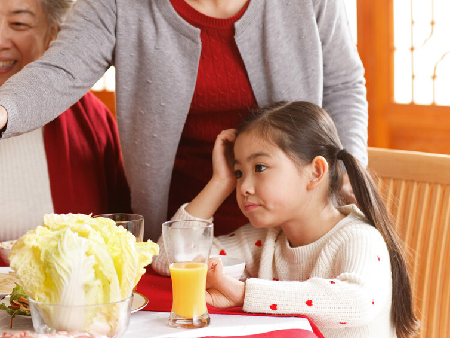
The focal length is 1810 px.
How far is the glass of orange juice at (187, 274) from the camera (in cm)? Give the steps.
Opposite edges: (187, 220), (187, 328)
Real size ~ 14.3 cm
Size in pixels = 328 - 220 = 108 px
Depth = focal length * real size / size in pixels = 1810 * 14.3 / 108 = 239.7 cm
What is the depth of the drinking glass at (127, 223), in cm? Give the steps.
Opposite edges: (95, 215), (142, 241)
Real size ~ 7.4 cm
Size in pixels = sqrt((142 - 95)**2 + (241 - 215)**2) = 54 px
Depth = focal length * real size / size in pixels = 1810 * 7.4 / 54 = 248.0 cm
